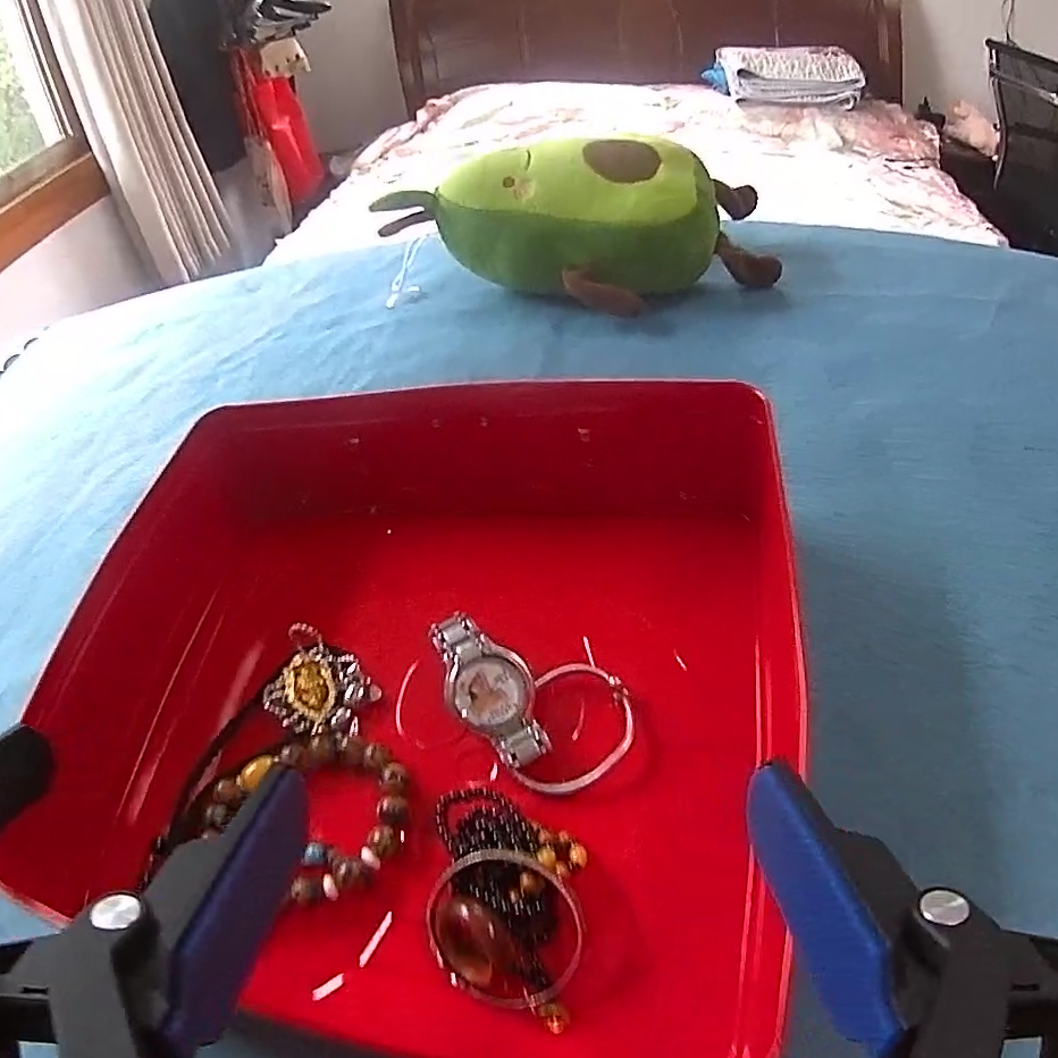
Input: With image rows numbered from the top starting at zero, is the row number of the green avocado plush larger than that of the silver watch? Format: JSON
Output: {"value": "no"}
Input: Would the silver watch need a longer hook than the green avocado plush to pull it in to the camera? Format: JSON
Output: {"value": "no"}
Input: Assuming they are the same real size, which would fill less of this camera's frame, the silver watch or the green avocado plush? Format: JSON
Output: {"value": "the green avocado plush"}
